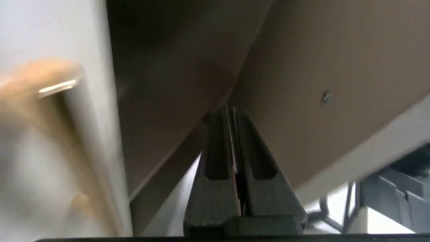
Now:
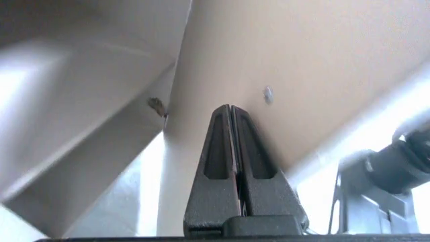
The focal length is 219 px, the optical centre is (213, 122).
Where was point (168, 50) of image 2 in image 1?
[229, 67]
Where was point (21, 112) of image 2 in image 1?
[117, 127]
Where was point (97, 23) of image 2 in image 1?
[162, 43]
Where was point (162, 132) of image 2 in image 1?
hidden
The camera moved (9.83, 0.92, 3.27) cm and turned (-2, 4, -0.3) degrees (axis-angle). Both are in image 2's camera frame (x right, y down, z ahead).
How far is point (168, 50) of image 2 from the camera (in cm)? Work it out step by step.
Same point in image 1: (229, 67)
Lens distortion: small
Without the rotation = (229, 67) rotated by (2, -4, 0.3) degrees = (214, 59)
Parallax in x = 214 - 168 = 46 px
Pixels from centre = 214 - 213 = 1 px
Depth = (focal length * move right - pixels from centre * move ahead) / parallax = (219 * 9.83 - 1 * 3.27) / 46 = (2152.77 - 3.27) / 46 = 2149.5 / 46 = 46.7 cm
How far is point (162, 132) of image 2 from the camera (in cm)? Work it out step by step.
Same point in image 1: hidden, so can't triangulate
Estimated depth: about 65.8 cm
